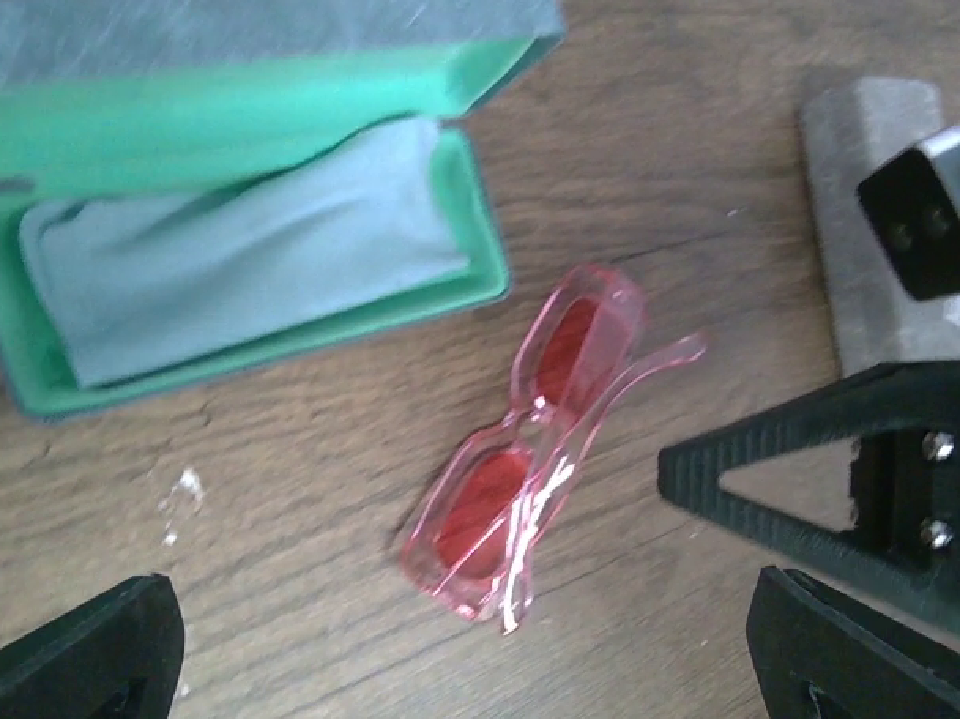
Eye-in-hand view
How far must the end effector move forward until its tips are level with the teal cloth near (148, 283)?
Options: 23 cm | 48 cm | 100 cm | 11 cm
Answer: 11 cm
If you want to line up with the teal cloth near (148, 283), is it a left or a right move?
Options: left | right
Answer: left
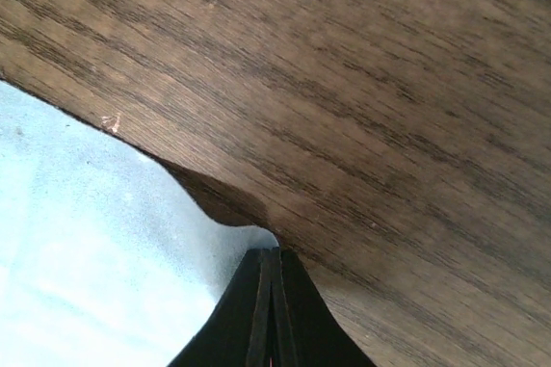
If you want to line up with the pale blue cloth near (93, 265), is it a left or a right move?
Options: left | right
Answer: left
